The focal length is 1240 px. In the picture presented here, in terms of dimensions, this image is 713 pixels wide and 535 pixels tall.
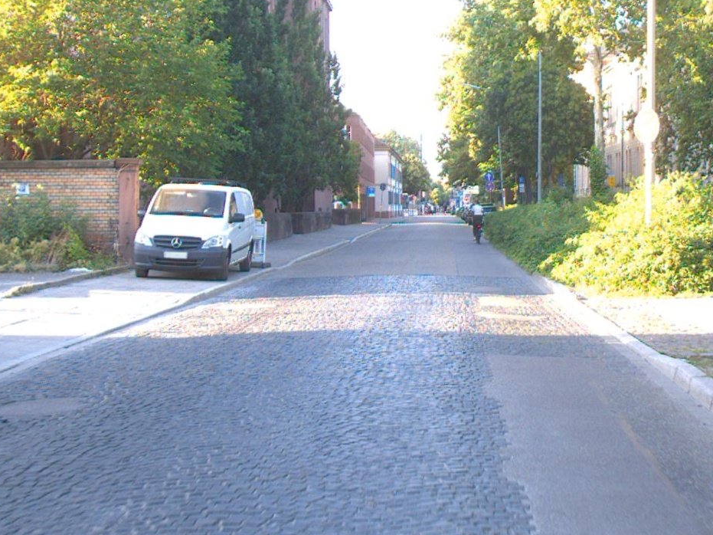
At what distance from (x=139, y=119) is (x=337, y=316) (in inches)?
508

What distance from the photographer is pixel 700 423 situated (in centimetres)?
831

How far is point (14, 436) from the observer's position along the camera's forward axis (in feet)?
28.6

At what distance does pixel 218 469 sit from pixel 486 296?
13491mm

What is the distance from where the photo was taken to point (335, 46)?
69.7 metres

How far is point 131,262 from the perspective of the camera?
27819mm

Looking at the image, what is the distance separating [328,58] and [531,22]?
30.6 meters

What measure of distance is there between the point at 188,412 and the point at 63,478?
6.82 ft

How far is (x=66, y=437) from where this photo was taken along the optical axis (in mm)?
8360

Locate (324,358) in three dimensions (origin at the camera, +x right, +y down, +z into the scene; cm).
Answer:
(-30, 81, 1184)

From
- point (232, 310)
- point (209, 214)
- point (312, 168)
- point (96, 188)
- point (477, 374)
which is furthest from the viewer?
point (312, 168)

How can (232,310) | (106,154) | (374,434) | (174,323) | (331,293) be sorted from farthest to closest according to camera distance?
(106,154) → (331,293) → (232,310) → (174,323) → (374,434)

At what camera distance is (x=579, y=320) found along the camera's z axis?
52.0 ft

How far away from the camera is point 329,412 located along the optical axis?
8829mm

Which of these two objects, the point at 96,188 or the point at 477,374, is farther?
the point at 96,188

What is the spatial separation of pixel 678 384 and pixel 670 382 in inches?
6.4

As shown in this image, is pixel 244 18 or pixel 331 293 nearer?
pixel 331 293

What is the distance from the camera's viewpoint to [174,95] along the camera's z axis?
29135mm

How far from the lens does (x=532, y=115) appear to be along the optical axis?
198ft

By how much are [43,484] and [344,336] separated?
697 cm

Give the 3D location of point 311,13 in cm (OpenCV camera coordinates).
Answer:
(-254, -1361, 6939)

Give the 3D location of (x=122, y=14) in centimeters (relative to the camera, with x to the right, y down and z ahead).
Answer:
(-508, -525, 2730)

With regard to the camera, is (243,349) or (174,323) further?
(174,323)
